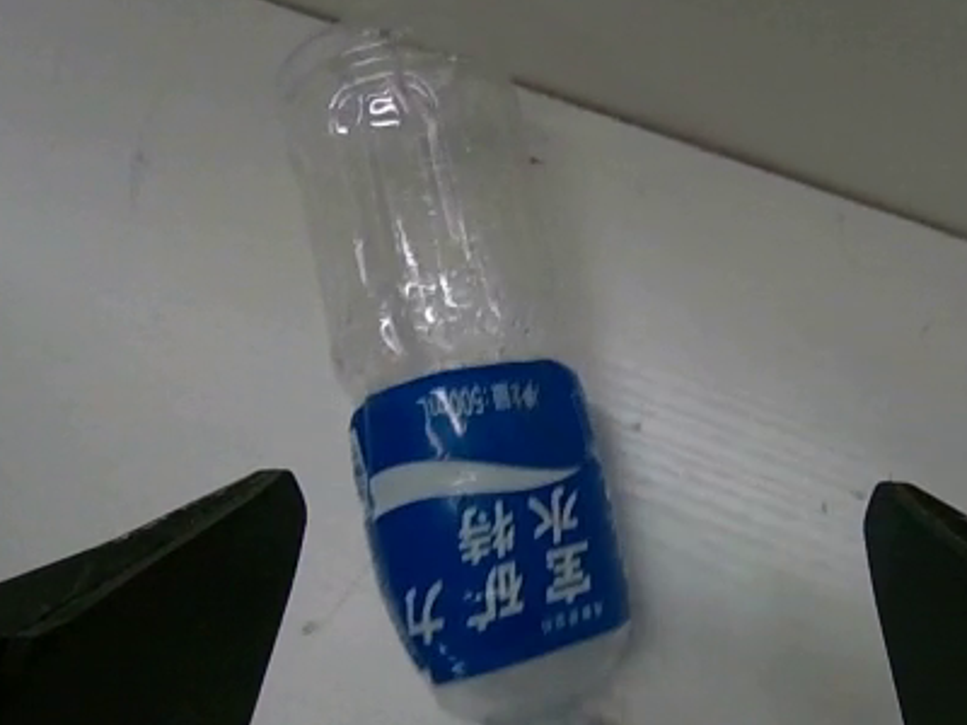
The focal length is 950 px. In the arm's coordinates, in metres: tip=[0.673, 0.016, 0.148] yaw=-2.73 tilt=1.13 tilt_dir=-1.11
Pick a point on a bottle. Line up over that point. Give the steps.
Bottle: at (472, 438)
Spot straight below the gripper: (648, 557)
Error right in the picture ≈ -0.034 m
Error up in the picture ≈ 0.022 m
Picture right, in the arm's axes = (cos(yaw), sin(yaw)) = (cos(-2.73), sin(-2.73)) = (-0.916, -0.400)
Picture up, in the arm's axes = (-sin(yaw), cos(yaw)) = (0.400, -0.916)
Move = error right × picture right + error up × picture up = -0.034 × (-0.916, -0.400) + 0.022 × (0.400, -0.916) = (0.040, -0.007) m
Goal = tip + move = (0.673, 0.016) + (0.040, -0.007) = (0.713, 0.009) m
Distance to move = √(0.040² + (-0.007)²) = 0.041 m
Lined up already (within 0.02 m)? 0.041 ≥ 0.02, so no
